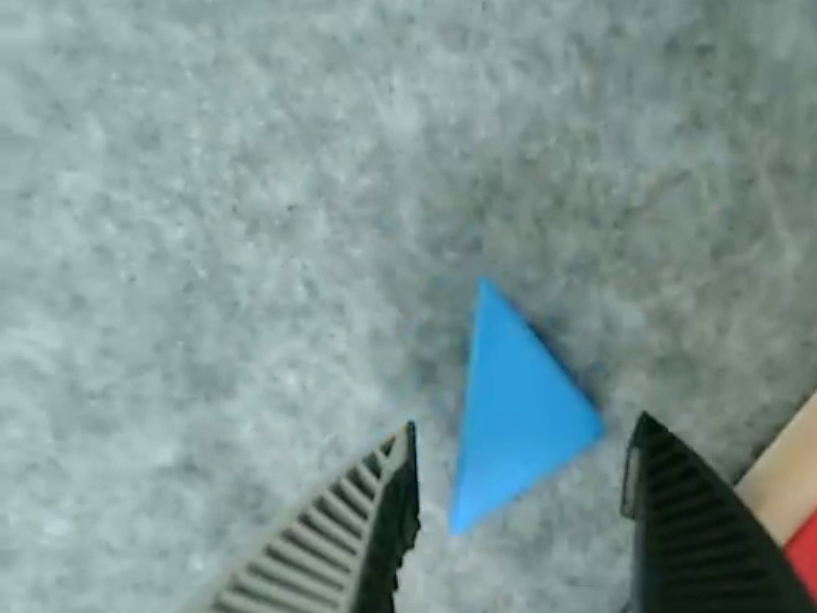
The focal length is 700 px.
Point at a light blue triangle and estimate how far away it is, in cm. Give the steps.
Position in the image: (519, 406)
Endpoints: (463, 404), (600, 421)
Apparent size = sqrt((600 - 463)^2 + (421 - 404)^2) = 138 px
Physical size ≈ 2.5 cm
Distance = focal length * physical size / apparent size = 700 * 2.5 / 138 = 12.7 cm
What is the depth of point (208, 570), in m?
0.135
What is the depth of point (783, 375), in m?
0.127
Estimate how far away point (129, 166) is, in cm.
11.0
